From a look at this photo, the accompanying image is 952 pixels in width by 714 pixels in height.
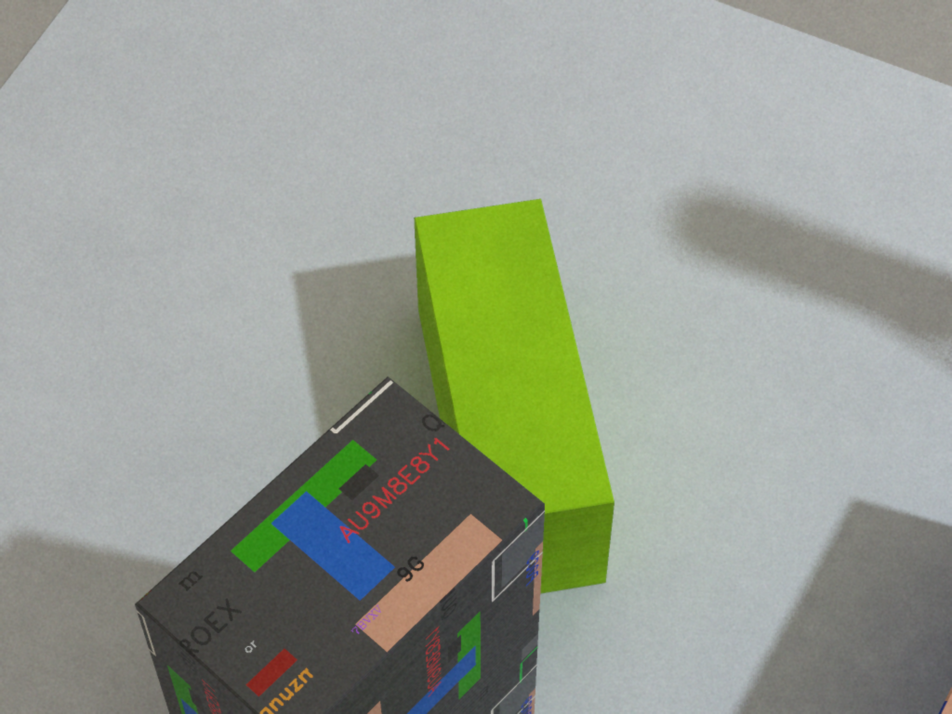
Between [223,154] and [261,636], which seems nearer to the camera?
[261,636]

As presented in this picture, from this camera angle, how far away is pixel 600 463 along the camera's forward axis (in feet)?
2.406

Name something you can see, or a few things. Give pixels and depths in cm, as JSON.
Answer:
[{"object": "block", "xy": [516, 373], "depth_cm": 75.2}]

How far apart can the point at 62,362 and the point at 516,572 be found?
0.876 ft

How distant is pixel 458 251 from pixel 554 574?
119 millimetres

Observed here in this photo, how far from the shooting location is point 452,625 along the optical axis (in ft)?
2.014

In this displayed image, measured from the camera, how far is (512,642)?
2.199 ft

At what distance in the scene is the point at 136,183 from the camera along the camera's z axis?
872 millimetres

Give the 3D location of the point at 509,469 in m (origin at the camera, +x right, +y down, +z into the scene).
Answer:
(0.011, 0.038, 0.732)

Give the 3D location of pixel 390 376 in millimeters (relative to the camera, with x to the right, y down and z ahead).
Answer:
(-32, 8, 824)

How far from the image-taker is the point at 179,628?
1.940 ft

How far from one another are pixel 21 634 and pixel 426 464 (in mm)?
221

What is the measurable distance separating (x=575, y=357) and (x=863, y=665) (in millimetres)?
148

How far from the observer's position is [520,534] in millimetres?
611

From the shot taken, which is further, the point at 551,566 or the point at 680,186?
the point at 680,186

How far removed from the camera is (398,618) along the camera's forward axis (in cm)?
59.2

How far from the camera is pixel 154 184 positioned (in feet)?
2.860

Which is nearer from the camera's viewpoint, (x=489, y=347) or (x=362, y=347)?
(x=489, y=347)
